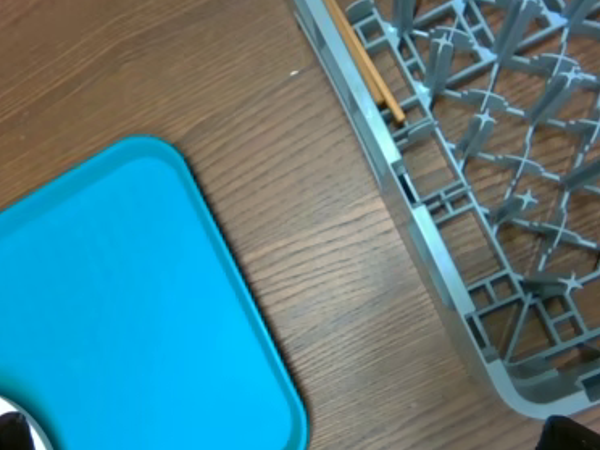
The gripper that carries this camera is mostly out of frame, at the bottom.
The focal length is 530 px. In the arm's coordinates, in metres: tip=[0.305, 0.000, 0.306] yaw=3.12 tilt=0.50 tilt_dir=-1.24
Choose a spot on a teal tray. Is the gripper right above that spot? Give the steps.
Teal tray: at (87, 291)
Going straight down, the gripper lands at: (361, 312)
Gap right in the image ≈ -0.234 m
Gap up in the image ≈ 0.013 m
Image right, in the arm's axes = (cos(yaw), sin(yaw)) = (cos(3.12), sin(3.12)) = (-1.000, 0.022)
Image up, in the arm's axes = (-sin(yaw), cos(yaw)) = (-0.022, -1.000)
Move = gap right × image right + gap up × image up = -0.234 × (-1.000, 0.022) + 0.013 × (-0.022, -1.000) = (0.234, -0.018) m
Goal = tip + move = (0.305, 0.000) + (0.234, -0.018) = (0.539, -0.018) m
Length of the move = √(0.234² + (-0.018)²) = 0.235 m
Lined up (within 0.02 m)? 0.235 ≥ 0.02, so no
